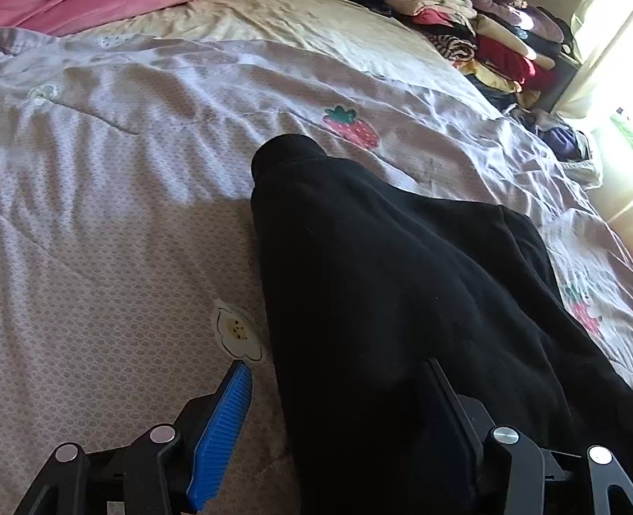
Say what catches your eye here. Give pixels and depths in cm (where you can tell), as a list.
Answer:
- pink blanket (41,0)
- lilac bedspread (80,219): 17.4 cm
- folded black garment (388,319): 13.3 cm

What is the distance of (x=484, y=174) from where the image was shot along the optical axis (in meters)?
0.344

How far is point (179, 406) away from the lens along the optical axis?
0.439 ft

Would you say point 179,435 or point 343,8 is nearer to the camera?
point 179,435

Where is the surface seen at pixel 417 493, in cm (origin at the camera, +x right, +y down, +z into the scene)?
(3.3, 7.8, 9.2)

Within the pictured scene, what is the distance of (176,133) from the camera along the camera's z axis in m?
0.241

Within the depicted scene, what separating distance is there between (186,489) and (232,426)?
0.121 feet

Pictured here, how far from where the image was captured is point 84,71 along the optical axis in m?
0.249

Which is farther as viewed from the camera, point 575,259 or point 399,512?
point 575,259

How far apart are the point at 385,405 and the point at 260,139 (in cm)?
22.5

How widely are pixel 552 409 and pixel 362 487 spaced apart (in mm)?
99

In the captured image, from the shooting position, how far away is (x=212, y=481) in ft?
0.230

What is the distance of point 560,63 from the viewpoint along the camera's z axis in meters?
1.261

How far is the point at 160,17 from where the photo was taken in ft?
1.726

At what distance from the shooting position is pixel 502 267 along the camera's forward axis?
0.609 ft

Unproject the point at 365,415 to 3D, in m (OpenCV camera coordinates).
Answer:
(0.017, 0.054, 0.110)

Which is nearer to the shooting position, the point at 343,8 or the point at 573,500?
the point at 573,500

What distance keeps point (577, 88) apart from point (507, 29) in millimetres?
463
